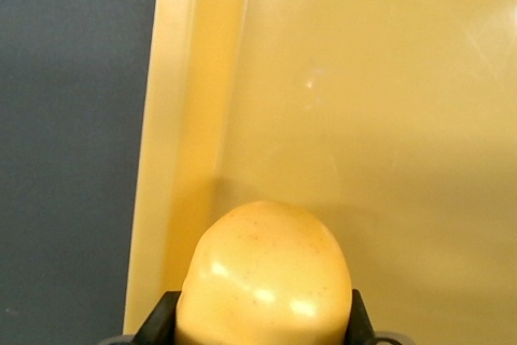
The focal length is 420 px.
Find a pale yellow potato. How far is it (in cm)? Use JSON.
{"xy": [265, 301], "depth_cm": 11.4}
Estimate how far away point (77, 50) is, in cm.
17.8
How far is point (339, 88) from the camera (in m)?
0.169
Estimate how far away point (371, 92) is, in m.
0.168
